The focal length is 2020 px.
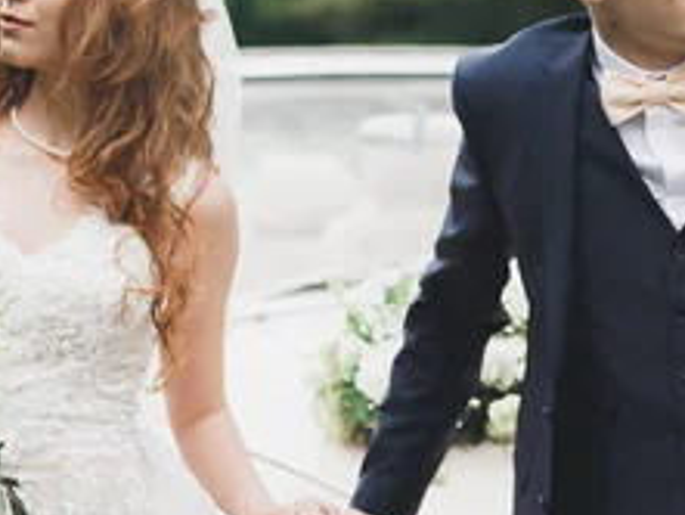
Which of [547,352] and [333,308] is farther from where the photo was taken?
[333,308]

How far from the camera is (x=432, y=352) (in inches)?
109

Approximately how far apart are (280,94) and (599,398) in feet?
6.66

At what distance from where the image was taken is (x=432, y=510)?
10.0 ft

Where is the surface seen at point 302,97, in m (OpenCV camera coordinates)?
(-0.09, -0.35, 4.47)

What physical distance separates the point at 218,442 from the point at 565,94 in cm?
75

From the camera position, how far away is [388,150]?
441cm

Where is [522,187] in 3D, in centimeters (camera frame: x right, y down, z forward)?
(23, -9, 260)

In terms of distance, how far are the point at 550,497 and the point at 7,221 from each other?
841mm

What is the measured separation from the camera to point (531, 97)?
2.60m

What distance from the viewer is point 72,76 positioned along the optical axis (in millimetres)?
2850

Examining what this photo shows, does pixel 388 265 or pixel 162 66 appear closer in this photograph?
pixel 162 66

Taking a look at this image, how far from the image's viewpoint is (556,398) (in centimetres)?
256

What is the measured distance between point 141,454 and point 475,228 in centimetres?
58

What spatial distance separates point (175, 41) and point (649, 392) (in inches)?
33.7

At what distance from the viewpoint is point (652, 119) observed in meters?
2.55

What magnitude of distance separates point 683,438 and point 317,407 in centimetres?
111

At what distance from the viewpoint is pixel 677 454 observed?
8.16 ft

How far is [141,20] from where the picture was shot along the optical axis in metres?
2.81

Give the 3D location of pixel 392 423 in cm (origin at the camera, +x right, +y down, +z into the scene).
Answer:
(7, 23, 278)

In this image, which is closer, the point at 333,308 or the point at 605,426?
the point at 605,426
